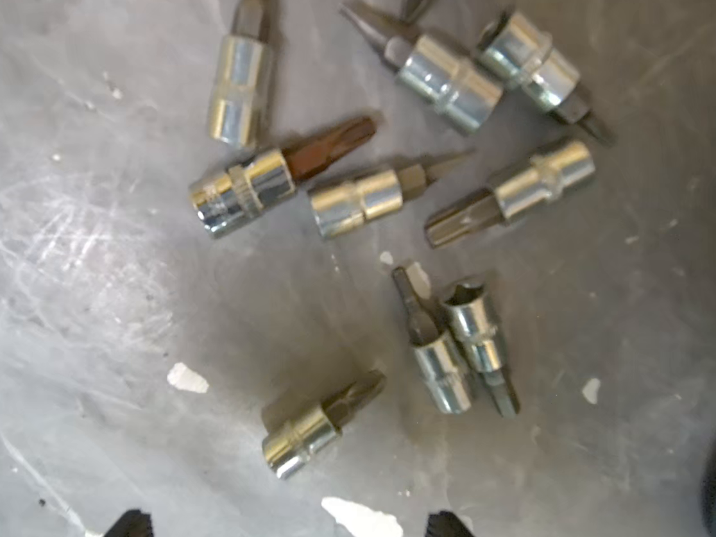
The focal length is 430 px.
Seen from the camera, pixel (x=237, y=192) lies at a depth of 8 cm.
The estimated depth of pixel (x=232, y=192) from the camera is 8 cm.
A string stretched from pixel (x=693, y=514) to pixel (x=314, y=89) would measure 15 cm.
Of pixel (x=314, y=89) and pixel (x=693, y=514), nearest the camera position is pixel (x=314, y=89).
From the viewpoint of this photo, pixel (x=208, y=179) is 8 cm away.
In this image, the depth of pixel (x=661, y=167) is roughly 11 cm.
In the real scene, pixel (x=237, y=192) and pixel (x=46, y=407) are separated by 7 cm, point to point.
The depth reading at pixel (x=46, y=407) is 10 cm.
